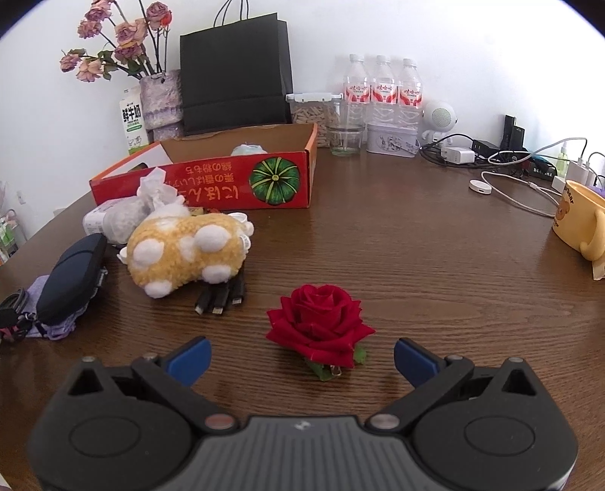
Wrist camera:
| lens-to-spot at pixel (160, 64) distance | 47.7 centimeters |
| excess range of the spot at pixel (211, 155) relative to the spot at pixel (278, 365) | 34.4 centimeters |
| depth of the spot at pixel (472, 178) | 43.1 centimeters |
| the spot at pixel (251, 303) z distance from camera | 21.0 centimeters |
